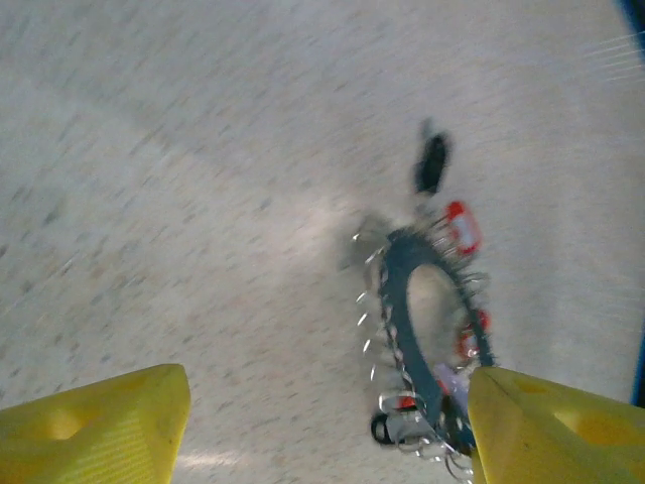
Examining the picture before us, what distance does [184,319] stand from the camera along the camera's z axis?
0.184 metres

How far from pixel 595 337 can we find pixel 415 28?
1.506 feet

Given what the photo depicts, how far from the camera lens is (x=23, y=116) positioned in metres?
0.143

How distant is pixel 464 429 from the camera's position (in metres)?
0.197

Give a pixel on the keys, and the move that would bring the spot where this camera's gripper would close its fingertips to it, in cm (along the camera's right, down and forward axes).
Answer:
(433, 333), offset (8.3, 3.5, 20.5)

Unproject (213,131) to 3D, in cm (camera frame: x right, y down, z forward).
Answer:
(-5.2, -5.2, 18.6)

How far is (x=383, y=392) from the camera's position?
0.269 meters

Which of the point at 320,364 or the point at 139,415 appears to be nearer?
the point at 139,415

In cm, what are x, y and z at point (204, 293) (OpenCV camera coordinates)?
(-5.7, 2.5, 18.9)

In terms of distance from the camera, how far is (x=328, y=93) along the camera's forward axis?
224 mm

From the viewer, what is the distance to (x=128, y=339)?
0.557 ft

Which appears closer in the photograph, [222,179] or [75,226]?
[75,226]

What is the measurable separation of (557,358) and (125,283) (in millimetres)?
456

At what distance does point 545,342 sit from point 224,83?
1.342 ft

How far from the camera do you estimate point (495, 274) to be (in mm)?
345

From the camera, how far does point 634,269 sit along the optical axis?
0.579 meters

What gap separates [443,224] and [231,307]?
17.5cm
